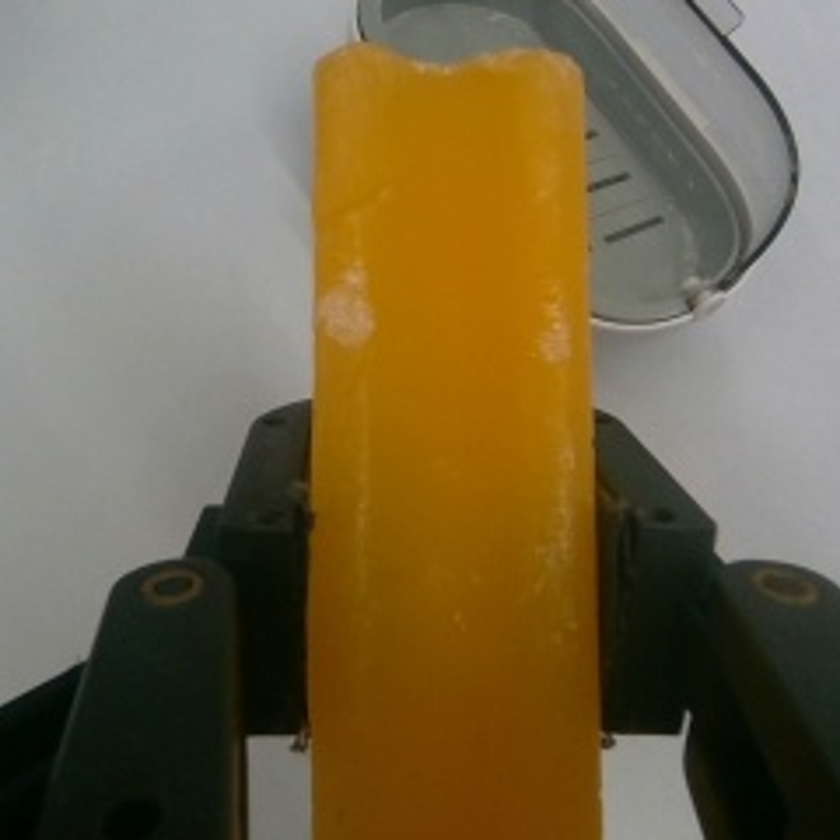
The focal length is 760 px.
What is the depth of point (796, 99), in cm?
26.3
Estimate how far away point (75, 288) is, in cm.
23.2
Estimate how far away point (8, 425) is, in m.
0.219
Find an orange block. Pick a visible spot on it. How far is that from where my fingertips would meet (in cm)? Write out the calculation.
Where the fingertips would meet: pixel (426, 463), depth ≈ 11.2 cm
Orange block: pixel (453, 638), depth ≈ 7.6 cm
Ahead = object depth - fingertip depth = 7.6 - 11.2 = -3.6 cm
Right of the fingertips ≈ 0.0 cm
Down from the fingertips ≈ 1.5 cm
Distance = √(ahead² + right² + down²) = √((-3.6)² + 0.0² + 1.5²) = 3.9 cm
